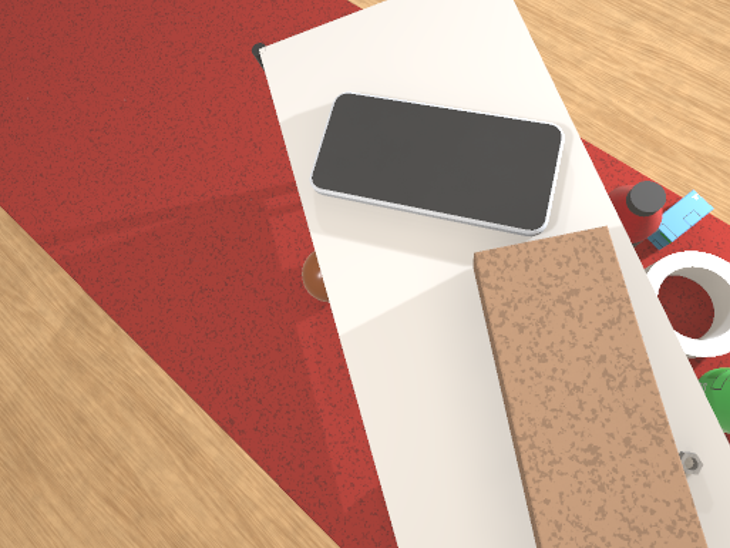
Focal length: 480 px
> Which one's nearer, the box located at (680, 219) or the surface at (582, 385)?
The surface at (582, 385) is the nearer one.
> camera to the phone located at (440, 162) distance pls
Depth: 29.0 centimeters.
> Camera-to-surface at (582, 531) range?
21.4 centimeters from the camera.
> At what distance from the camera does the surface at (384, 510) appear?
It's about 54.6 centimeters away.
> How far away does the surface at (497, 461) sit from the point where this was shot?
26.0 centimeters, roughly.
